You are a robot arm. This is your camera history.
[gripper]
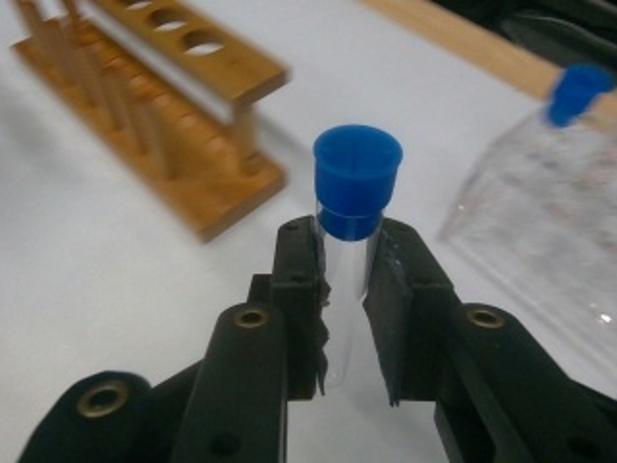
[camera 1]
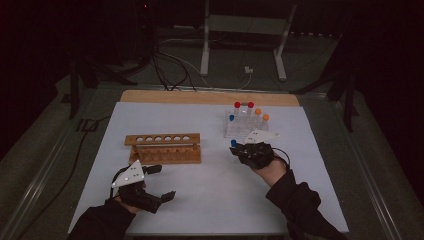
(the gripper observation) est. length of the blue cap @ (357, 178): 0.8in
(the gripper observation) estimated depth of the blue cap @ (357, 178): 2.6in
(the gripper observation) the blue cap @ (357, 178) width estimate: 0.5in
